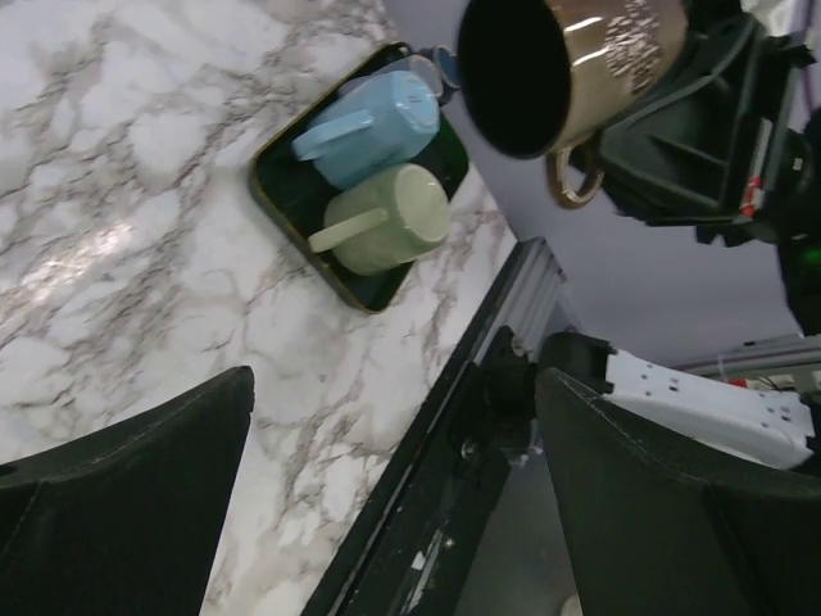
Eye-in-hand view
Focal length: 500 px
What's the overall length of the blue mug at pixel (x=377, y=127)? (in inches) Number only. 5.0
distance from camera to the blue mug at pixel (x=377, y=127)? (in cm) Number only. 43.0
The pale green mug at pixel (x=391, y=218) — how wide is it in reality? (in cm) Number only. 8.0
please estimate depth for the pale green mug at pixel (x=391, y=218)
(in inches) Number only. 16.7
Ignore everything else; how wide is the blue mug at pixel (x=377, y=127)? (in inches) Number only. 2.8
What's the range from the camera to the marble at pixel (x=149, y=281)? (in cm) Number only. 35.0
